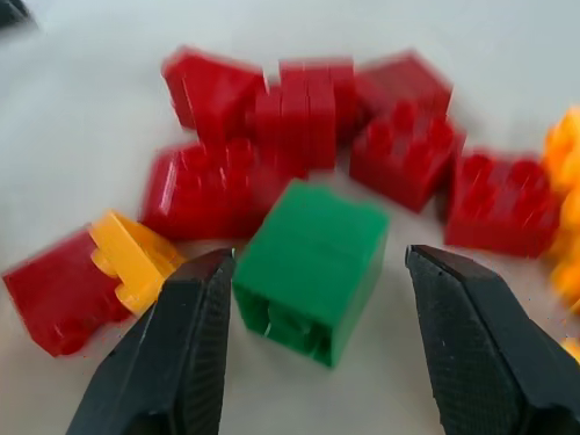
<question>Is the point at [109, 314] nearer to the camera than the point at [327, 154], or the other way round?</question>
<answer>Should be the point at [109, 314].</answer>
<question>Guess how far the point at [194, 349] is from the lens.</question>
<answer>I'd estimate 6.4 cm.</answer>
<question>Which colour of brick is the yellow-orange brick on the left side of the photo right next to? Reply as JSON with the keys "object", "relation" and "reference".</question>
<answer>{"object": "yellow-orange brick on the left", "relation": "next to", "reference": "red brick"}</answer>
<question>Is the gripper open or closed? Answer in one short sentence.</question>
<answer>The gripper is open.</answer>
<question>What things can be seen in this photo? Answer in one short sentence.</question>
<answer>There are red, green and yellow-orange toy bricks on a pale surface, along with dark gripper fingers.</answer>
